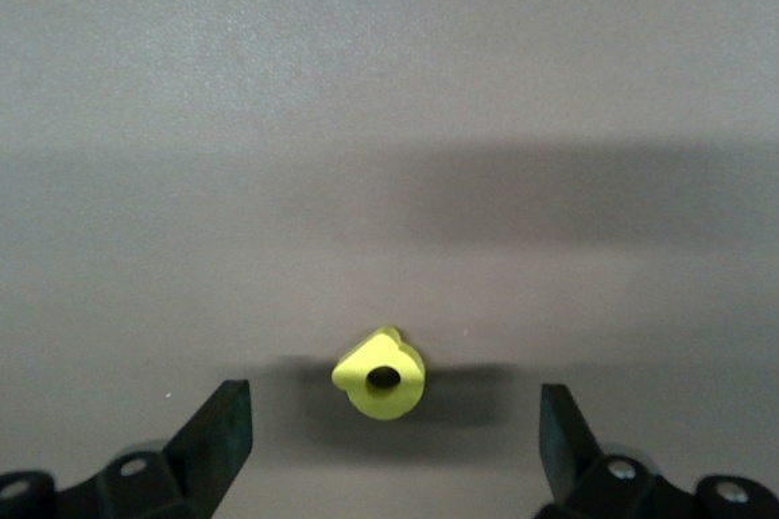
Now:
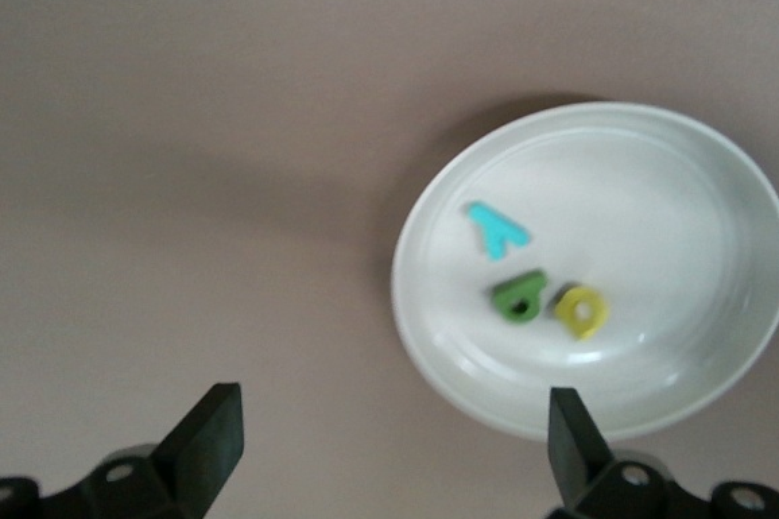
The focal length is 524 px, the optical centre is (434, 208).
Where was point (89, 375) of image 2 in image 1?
out of view
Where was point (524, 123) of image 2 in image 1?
out of view
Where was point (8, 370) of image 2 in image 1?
out of view
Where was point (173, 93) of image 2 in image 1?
[482, 478]
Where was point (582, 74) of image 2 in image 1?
out of view
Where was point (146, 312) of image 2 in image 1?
out of view
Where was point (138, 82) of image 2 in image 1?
[425, 474]
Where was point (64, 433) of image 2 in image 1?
out of view
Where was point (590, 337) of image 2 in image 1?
out of view
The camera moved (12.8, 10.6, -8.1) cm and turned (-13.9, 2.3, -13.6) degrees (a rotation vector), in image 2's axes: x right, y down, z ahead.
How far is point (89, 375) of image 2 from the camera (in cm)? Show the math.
In image 1: out of view, so can't triangulate
Depth ≈ 35.1 cm
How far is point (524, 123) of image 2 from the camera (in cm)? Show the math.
In image 1: out of view, so can't triangulate
Depth ≈ 23.4 cm
